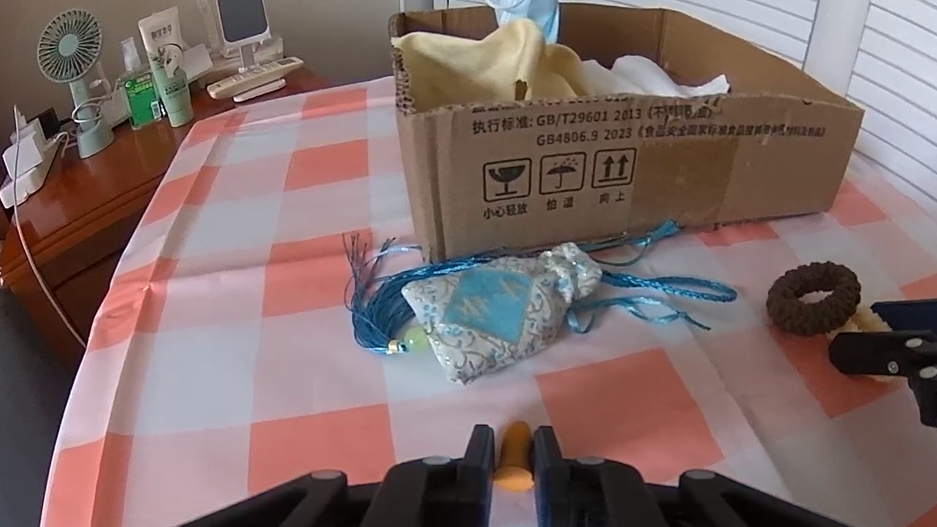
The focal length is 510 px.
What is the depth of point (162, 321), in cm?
20.3
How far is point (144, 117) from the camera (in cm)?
51.8
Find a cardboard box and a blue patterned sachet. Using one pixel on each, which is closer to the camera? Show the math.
Cardboard box: at (725, 167), depth ≈ 22.9 cm
Blue patterned sachet: at (494, 316), depth ≈ 18.9 cm
Comparison: 18.9 < 22.9
Closer: blue patterned sachet
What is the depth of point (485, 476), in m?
0.103
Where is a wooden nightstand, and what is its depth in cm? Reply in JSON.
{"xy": [112, 180], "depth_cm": 42.6}
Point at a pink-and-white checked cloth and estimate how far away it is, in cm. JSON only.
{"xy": [303, 350], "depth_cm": 19.9}
